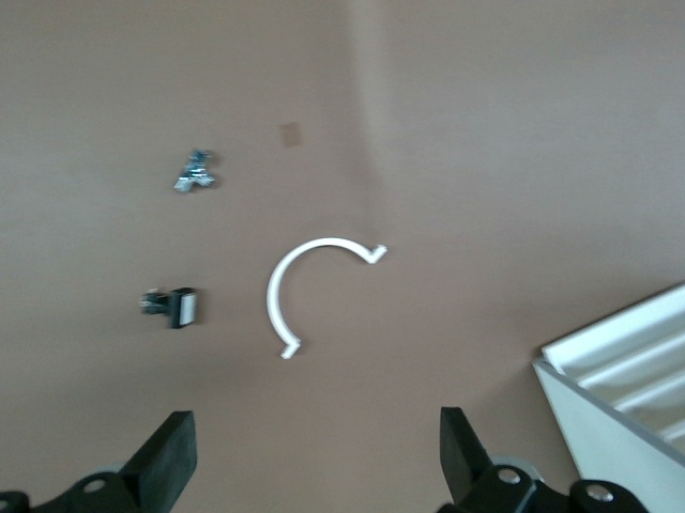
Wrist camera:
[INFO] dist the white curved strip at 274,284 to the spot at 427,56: 36.4 cm
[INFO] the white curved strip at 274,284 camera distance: 55.4 cm
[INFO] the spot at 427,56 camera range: 54.2 cm
